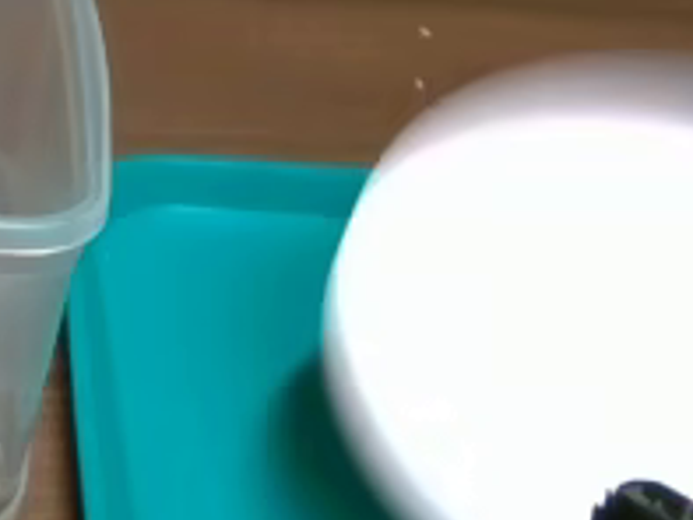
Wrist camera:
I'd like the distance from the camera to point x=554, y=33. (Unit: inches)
I'd say 26.9 inches.
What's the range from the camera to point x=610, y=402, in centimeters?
Depth: 34.4 centimeters.
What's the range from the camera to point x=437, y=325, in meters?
The depth is 0.333 meters.
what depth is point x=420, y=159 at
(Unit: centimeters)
I'd say 34.2 centimeters.
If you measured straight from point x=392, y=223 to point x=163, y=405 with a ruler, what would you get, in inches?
I'd say 3.5 inches.
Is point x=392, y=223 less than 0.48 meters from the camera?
yes
